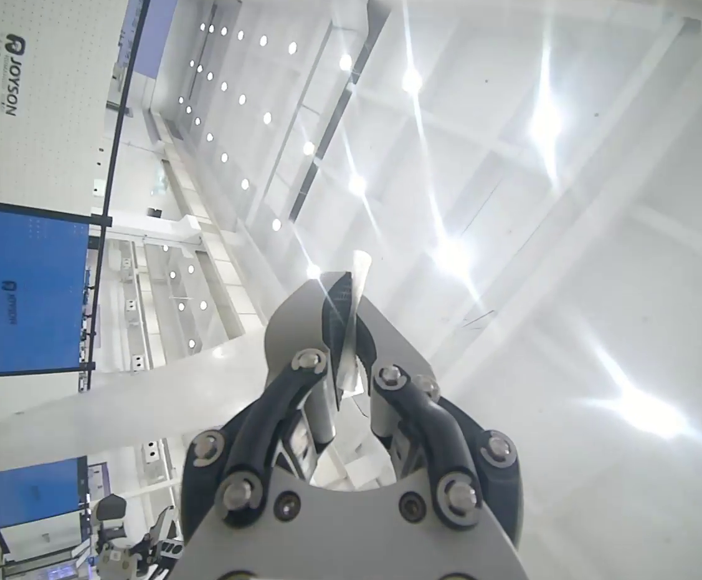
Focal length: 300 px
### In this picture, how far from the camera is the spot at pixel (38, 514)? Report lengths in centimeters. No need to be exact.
319 cm

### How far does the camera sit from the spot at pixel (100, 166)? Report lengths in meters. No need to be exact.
1.78 m

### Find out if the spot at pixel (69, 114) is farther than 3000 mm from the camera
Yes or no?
no

